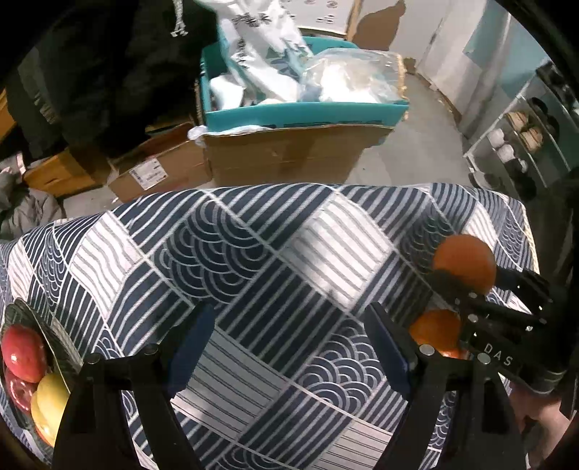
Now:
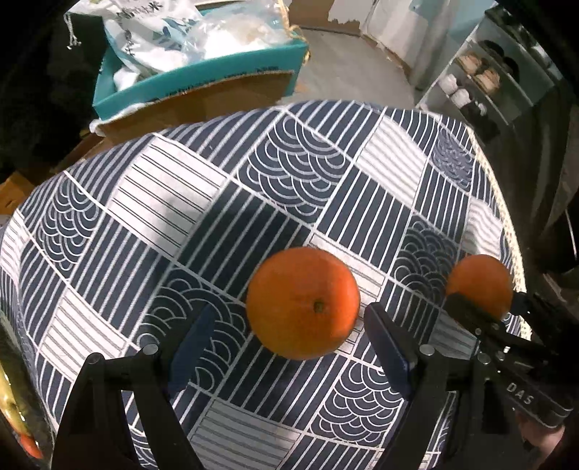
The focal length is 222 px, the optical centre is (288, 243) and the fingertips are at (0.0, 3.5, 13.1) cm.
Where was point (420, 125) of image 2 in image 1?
[496, 207]
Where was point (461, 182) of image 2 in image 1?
[513, 255]
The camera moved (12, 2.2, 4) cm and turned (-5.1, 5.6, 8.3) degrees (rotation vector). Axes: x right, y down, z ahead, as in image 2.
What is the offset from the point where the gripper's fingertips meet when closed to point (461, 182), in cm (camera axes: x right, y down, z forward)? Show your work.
In image 1: (513, 255)
Lens distortion: too large to triangulate
Estimated depth ≈ 20.2 cm
Right of the camera ≈ 21.1 cm
Down from the camera ≈ -7.4 cm
From the fingertips = (right, down, depth) - fingertips = (21.1, -7.4, 20.2) - (0.0, 3.5, 13.1) = (21.1, -10.9, 7.1) cm
Between the fingers? no
